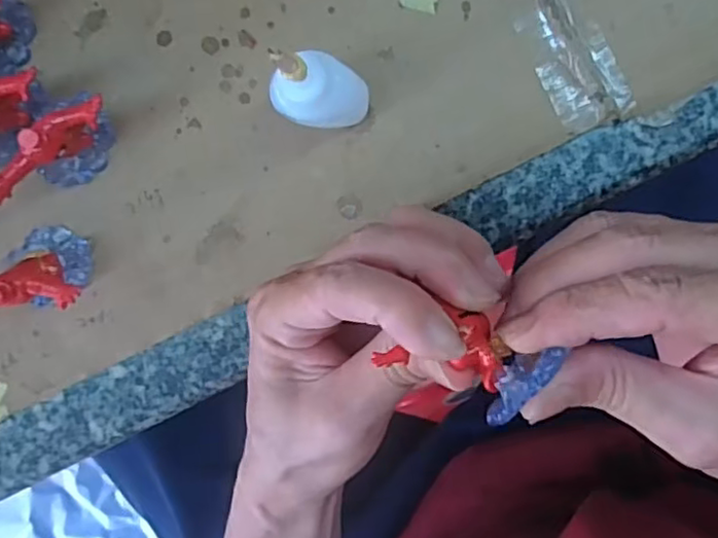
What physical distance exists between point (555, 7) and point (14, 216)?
0.24 metres

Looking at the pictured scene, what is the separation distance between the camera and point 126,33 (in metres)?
0.27

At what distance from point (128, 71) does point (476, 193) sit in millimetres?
155

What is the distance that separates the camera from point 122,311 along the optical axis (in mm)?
282

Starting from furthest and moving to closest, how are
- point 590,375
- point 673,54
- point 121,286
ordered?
1. point 121,286
2. point 673,54
3. point 590,375

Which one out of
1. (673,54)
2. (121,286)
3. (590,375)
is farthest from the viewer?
(121,286)

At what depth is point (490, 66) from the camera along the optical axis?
258 millimetres

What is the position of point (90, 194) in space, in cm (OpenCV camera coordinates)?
(-11.4, -3.2, 27.6)

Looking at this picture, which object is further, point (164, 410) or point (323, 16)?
point (164, 410)

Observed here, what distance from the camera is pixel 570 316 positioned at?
0.576 feet

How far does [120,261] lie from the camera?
280mm

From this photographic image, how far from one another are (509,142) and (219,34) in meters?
0.13

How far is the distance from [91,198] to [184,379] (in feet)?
0.29

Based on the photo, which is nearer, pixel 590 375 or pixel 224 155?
pixel 590 375

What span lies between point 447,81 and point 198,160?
0.11 meters

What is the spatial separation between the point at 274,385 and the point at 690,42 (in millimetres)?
205

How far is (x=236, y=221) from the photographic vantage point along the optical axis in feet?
0.90

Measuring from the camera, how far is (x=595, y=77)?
0.25 m

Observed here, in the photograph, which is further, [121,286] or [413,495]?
[413,495]

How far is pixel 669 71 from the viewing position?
0.830 ft

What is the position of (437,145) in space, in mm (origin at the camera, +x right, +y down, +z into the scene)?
(32, -50, 263)

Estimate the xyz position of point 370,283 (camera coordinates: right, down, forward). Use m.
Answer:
(0.003, 0.004, 0.185)

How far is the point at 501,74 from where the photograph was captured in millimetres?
258
